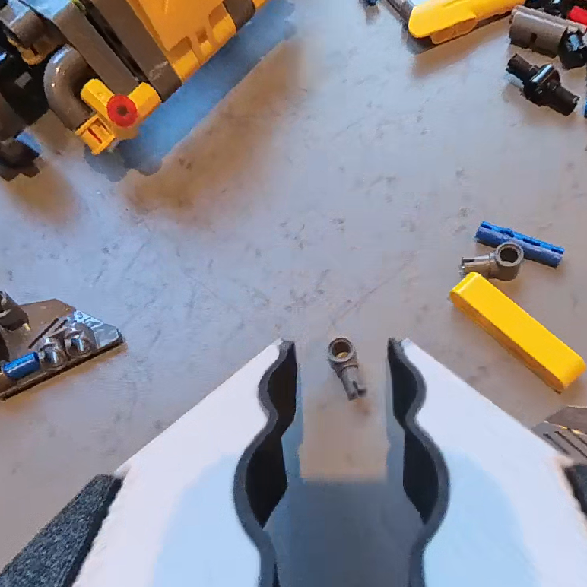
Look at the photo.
(1) does the short yellow beam at (x=516, y=329) exceed 20 cm in distance from the camera
Answer yes or no.
Solution: no
(2) Check whether the small dark grey connector pin at (x=347, y=367) lies at a greater depth than the point at (x=460, y=461). Answer yes or no.
Solution: yes
(3) If I'm looking through this camera, how far away is the point at (x=476, y=544)? Answer in centimetres. Leave out the unit.
Solution: 7.5
(4) Checking: how far is the point at (x=483, y=114) from my camera right now? Answer in centimetres. Leave out the unit.
Solution: 19.6
(5) How far apart are the point at (x=483, y=114) and the short yellow beam at (x=516, y=329) in real space, point to point? Answer in centimetres. Leave out the unit.
Solution: 7.6
(6) Checking: how far is the point at (x=468, y=26) from my camera right now? Answer in centimetres. Leave out the unit.
Solution: 20.9
